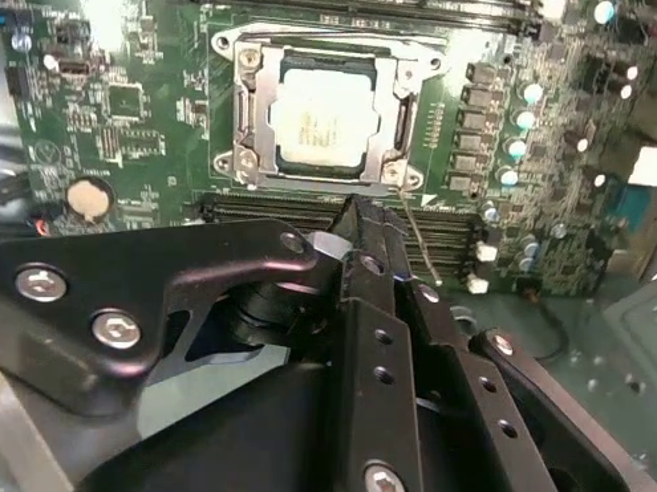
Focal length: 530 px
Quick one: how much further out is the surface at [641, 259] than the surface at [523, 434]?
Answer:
Roughly 6.8 inches.
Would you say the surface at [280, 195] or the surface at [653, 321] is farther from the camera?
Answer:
The farther one is the surface at [280, 195].
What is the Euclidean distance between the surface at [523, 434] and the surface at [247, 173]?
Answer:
Straight line: 7.9 inches.
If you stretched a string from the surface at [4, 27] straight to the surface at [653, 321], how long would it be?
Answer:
It's about 12.0 inches.
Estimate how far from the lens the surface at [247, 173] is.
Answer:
Its depth is about 10.2 inches.
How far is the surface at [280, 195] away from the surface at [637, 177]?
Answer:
About 6.5 inches apart.
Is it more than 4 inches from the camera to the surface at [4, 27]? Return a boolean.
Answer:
true
